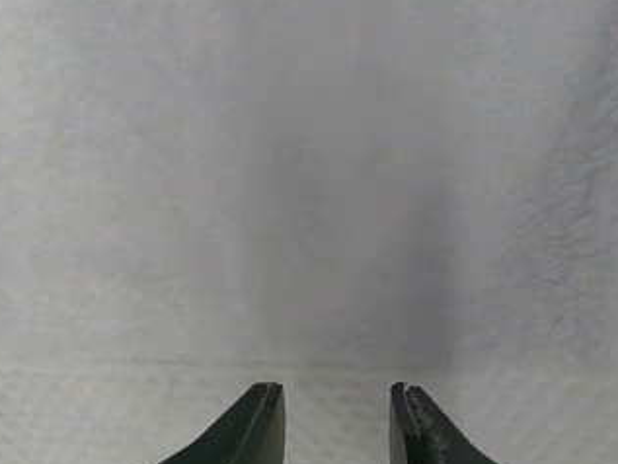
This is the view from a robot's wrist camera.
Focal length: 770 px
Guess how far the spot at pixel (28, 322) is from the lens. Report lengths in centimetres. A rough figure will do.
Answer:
18 cm
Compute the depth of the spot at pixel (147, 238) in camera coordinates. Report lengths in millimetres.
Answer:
173 mm
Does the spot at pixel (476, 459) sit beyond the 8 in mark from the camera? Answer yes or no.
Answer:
no
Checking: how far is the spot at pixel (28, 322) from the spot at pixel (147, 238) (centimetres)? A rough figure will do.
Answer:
4 cm
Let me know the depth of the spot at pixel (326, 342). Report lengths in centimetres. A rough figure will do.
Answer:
17 cm
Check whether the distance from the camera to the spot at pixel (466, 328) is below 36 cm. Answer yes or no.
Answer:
yes
